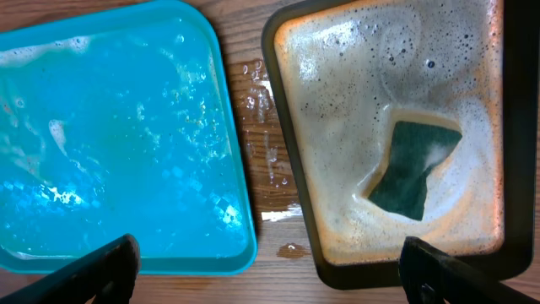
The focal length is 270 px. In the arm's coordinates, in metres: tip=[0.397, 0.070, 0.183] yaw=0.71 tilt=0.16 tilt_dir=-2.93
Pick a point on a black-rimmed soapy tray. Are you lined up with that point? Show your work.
Black-rimmed soapy tray: at (290, 143)
Going straight down, the gripper lands at: (295, 124)
Offset right in the picture ≈ -0.003 m
Offset up in the picture ≈ -0.019 m
Picture right, in the arm's axes = (cos(yaw), sin(yaw)) = (cos(0.71), sin(0.71)) = (0.758, 0.652)
Picture up, in the arm's axes = (-sin(yaw), cos(yaw)) = (-0.652, 0.758)
Move = offset right × picture right + offset up × picture up = -0.003 × (0.758, 0.652) + (-0.019) × (-0.652, 0.758) = (0.010, -0.016) m
Goal = tip + move = (0.397, 0.070) + (0.010, -0.016) = (0.407, 0.054) m
Length of the move = √(0.010² + (-0.016)²) = 0.019 m
Lined up (within 0.02 m)? 0.019 < 0.02, so yes
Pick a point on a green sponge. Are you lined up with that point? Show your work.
Green sponge: at (413, 170)
Going straight down, the gripper lands at: (295, 124)
Offset right in the picture ≈ 0.105 m
Offset up in the picture ≈ -0.030 m
Picture right, in the arm's axes = (cos(yaw), sin(yaw)) = (cos(0.71), sin(0.71)) = (0.758, 0.652)
Picture up, in the arm's axes = (-sin(yaw), cos(yaw)) = (-0.652, 0.758)
Move = offset right × picture right + offset up × picture up = 0.105 × (0.758, 0.652) + (-0.030) × (-0.652, 0.758) = (0.099, 0.046) m
Goal = tip + move = (0.397, 0.070) + (0.099, 0.046) = (0.496, 0.116) m
Length of the move = √(0.099² + 0.046²) = 0.109 m
Lined up (within 0.02 m)? 0.109 ≥ 0.02, so no
